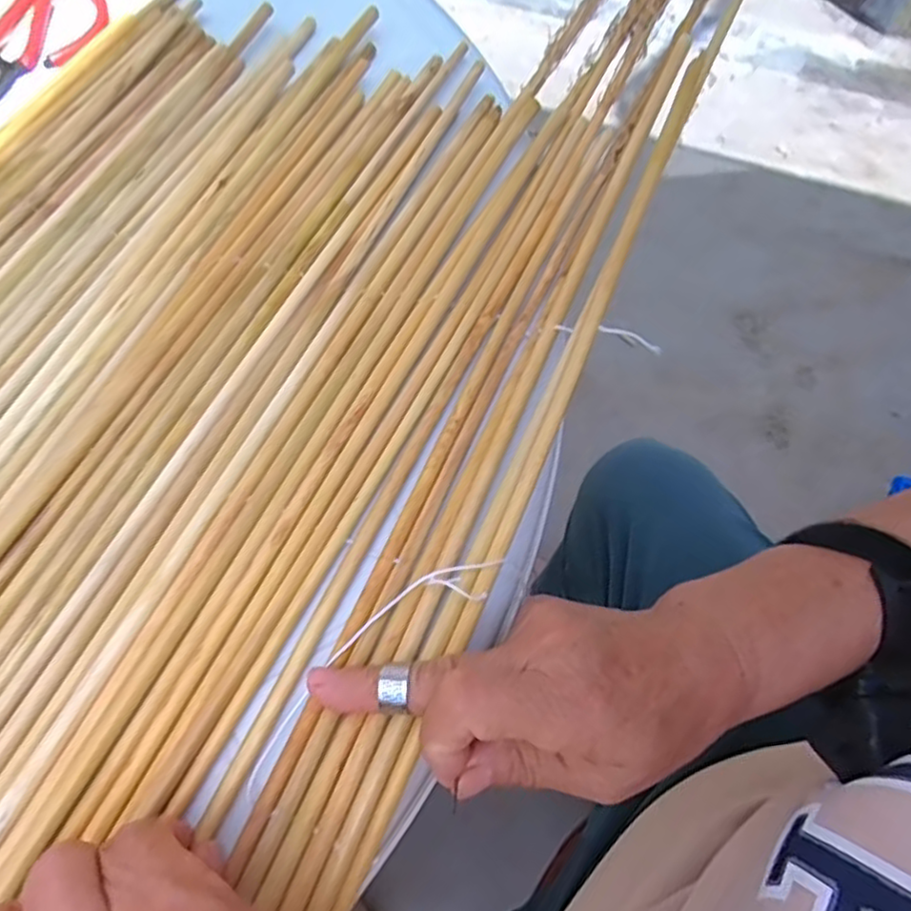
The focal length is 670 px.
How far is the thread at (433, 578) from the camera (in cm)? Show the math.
Opposite edges: (245, 784), (502, 559)
True span ≈ 13.1 cm
Apparent span = √((502 - 245)² + (784 - 559)²) = 342 px
Distance = focal length · true span / apparent span = 670 · 13.1 / 342 = 25.7 cm
